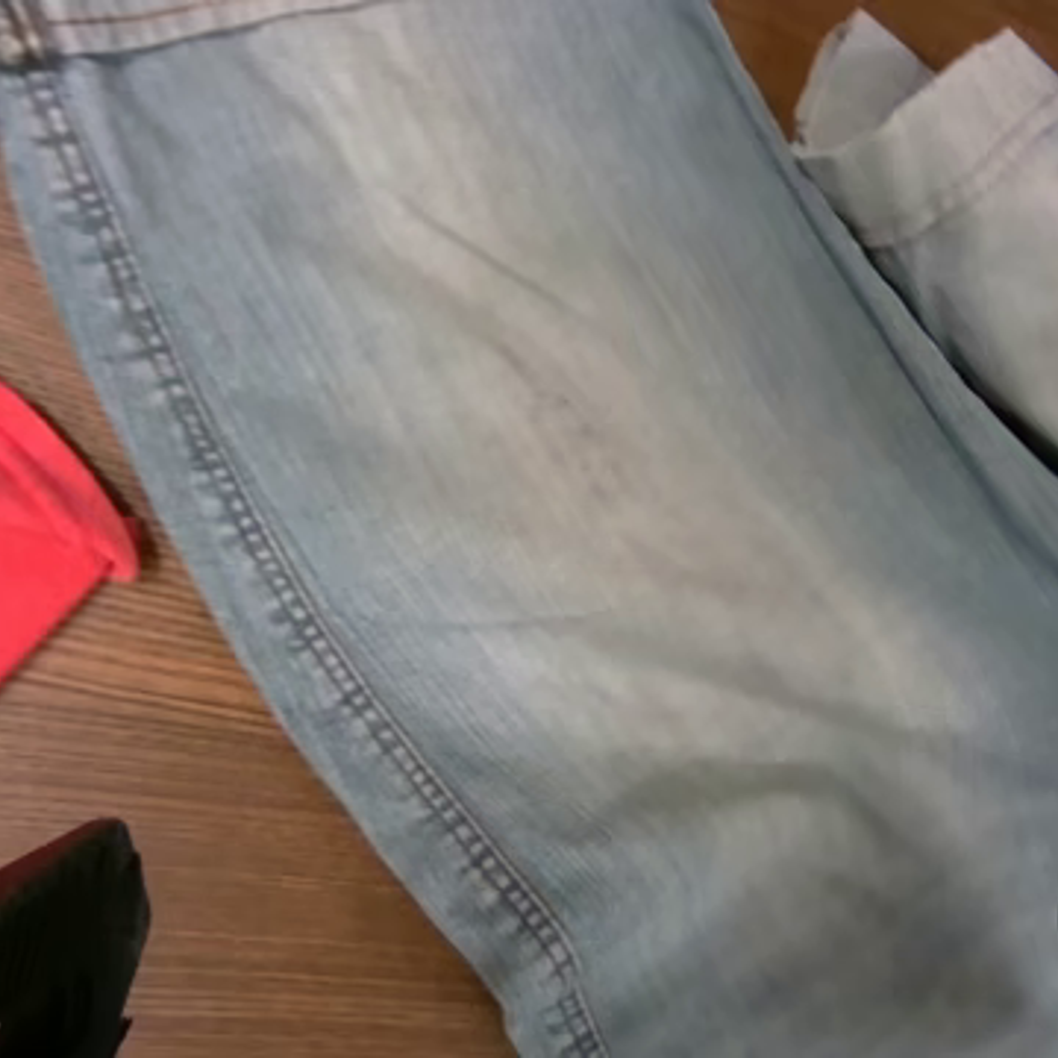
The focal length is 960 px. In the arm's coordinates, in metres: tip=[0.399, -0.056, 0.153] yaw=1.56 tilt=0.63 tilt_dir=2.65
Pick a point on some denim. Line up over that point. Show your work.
Denim: pixel (718, 659)
Where the gripper would land: (401, 713)
Gap right in the picture ≈ 0.091 m
Gap up in the picture ≈ 0.015 m
Picture right, in the arm's axes = (cos(yaw), sin(yaw)) = (cos(1.56), sin(1.56)) = (0.011, 1.000)
Picture up, in the arm's axes = (-sin(yaw), cos(yaw)) = (-1.000, 0.011)
Move = gap right × picture right + gap up × picture up = 0.091 × (0.011, 1.000) + 0.015 × (-1.000, 0.011) = (-0.014, 0.091) m
Goal = tip + move = (0.399, -0.056) + (-0.014, 0.091) = (0.385, 0.035) m
Length of the move = √((-0.014)² + 0.091²) = 0.092 m
Lined up already (within 0.02 m)? 0.092 ≥ 0.02, so no
